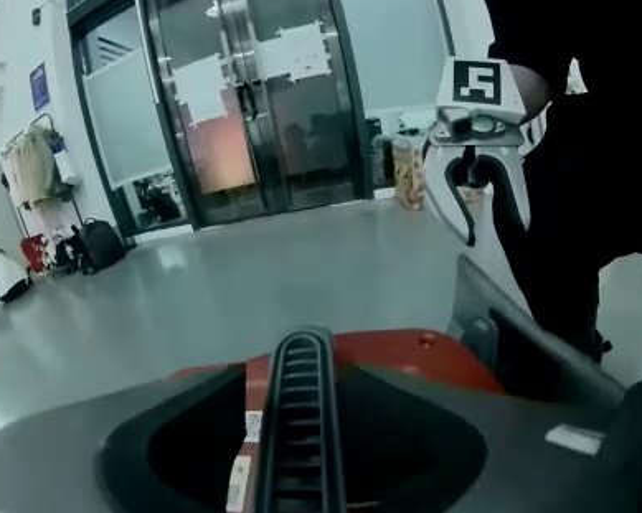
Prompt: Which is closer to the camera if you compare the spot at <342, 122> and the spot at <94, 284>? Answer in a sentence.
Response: The nearer one is the spot at <94, 284>.

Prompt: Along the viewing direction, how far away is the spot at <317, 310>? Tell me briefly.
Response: Maybe 0.99 meters.

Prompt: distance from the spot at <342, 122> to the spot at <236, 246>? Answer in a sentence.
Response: I'd say 1.38 meters.

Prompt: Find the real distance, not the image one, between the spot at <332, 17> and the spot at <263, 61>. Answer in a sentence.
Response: It comes to 0.71 meters.

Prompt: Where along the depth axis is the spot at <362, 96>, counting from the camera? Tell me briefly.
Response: Maybe 1.93 meters.

